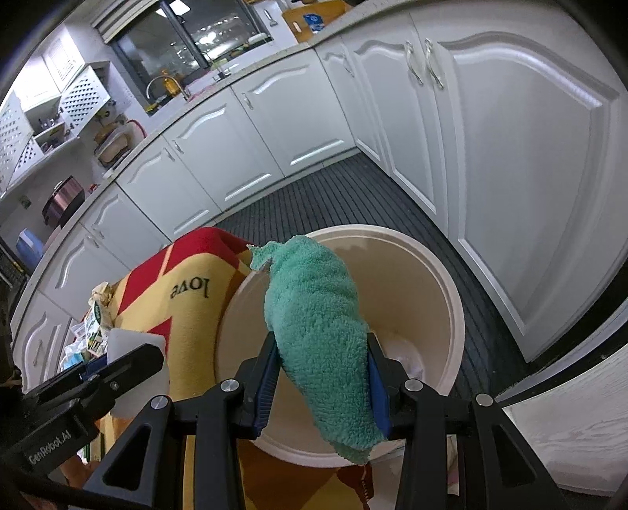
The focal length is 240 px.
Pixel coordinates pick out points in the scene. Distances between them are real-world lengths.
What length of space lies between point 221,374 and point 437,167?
63.9 cm

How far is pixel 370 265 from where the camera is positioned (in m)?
0.307

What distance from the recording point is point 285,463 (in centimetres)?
22.6

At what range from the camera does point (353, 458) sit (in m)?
0.090

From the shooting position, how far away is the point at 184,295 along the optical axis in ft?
0.769

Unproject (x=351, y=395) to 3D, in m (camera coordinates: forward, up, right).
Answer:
(0.096, -0.051, 0.015)

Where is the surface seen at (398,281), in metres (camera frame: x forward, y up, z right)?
(0.297, -0.003, 0.105)

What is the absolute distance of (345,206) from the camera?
3.411ft

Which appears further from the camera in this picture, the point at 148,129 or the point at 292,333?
the point at 148,129

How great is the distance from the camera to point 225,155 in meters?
1.158

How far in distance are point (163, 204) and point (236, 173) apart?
20.50 inches

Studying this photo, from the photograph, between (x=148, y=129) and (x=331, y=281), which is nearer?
(x=331, y=281)

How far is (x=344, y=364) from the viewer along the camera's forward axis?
3.88 inches

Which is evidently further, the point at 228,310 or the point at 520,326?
the point at 520,326

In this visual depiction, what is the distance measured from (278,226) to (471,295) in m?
0.894

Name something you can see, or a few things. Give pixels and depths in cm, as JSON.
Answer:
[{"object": "green terry cloth", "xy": [314, 306], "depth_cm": 10.9}, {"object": "bin", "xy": [444, 283], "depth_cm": 20.1}, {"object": "sponge", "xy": [134, 341], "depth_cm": 11.1}]

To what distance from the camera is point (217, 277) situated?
27.2cm

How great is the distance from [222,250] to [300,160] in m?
1.169
